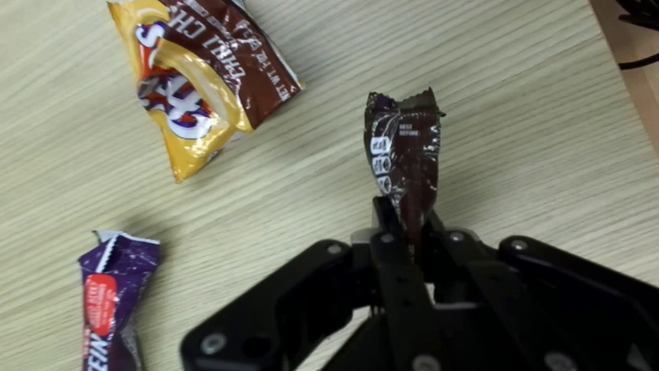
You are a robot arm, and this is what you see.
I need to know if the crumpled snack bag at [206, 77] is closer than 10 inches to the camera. yes
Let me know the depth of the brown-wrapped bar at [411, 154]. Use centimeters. 13.7 centimeters
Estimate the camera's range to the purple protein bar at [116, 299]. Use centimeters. 23.8 centimeters
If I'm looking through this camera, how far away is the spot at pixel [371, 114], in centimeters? 14.6 centimeters
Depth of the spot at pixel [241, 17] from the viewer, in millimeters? 203 millimeters
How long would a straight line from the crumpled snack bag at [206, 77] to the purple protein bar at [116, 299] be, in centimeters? 15.0 centimeters
